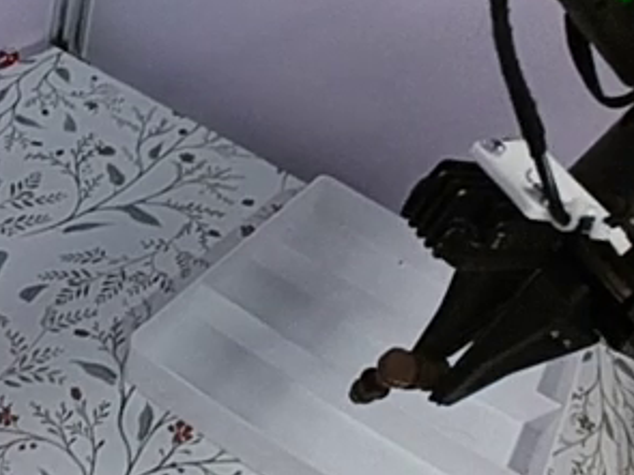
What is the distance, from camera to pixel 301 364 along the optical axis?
49.8 cm

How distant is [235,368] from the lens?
483mm

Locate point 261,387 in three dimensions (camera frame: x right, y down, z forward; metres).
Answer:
(-0.036, 0.100, 0.477)

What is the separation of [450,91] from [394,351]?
15.03 inches

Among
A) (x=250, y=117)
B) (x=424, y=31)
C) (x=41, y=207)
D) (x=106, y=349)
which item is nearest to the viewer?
(x=106, y=349)

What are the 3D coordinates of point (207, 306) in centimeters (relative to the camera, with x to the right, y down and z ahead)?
(-7.5, 4.8, 50.3)

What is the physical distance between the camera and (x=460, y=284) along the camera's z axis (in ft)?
1.03

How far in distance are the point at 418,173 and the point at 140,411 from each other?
1.200 feet

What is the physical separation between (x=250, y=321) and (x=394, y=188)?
10.36 inches

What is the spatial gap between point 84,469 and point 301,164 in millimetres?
422

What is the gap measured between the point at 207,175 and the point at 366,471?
30.7 centimetres

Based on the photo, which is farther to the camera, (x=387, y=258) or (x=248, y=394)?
(x=387, y=258)

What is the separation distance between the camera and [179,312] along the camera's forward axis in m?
0.48

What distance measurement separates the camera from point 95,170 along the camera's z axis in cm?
59.7

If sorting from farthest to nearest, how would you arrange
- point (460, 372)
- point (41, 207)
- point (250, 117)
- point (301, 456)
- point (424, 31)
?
1. point (250, 117)
2. point (424, 31)
3. point (41, 207)
4. point (301, 456)
5. point (460, 372)

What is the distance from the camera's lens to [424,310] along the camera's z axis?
1.914 feet

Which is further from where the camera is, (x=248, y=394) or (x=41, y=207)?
(x=41, y=207)

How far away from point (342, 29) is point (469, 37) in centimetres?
12.0

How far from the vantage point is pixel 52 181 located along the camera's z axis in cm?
57.2

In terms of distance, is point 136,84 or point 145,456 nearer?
point 145,456

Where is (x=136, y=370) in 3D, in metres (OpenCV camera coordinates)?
(-0.110, 0.083, 0.438)

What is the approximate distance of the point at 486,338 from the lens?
0.30 meters

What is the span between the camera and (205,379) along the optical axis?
1.533ft
